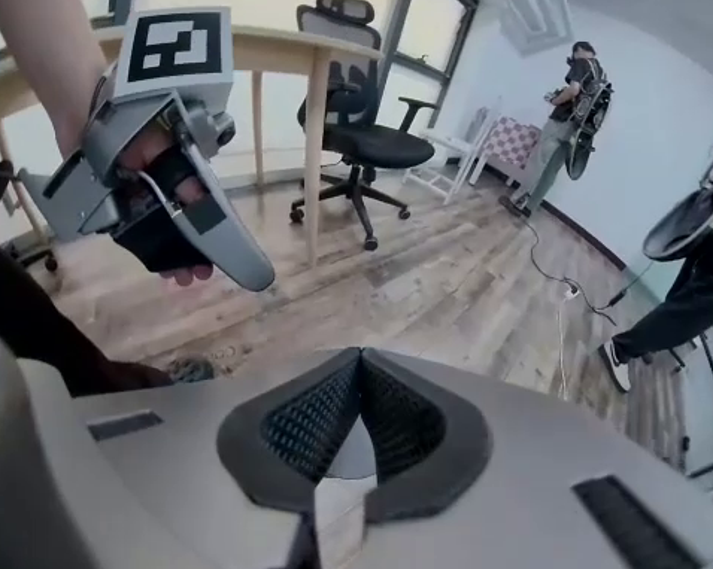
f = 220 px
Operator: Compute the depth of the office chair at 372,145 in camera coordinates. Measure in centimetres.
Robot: I'd estimate 68.2 centimetres.
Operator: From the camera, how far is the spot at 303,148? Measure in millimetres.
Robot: Approximately 1443 millimetres.
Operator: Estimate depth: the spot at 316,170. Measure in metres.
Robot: Depth: 0.596 metres.
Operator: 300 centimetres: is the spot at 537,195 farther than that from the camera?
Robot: Nope.
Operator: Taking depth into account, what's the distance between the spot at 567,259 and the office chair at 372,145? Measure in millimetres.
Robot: It's about 1969 millimetres.
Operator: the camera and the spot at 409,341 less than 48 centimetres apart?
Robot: Nope.
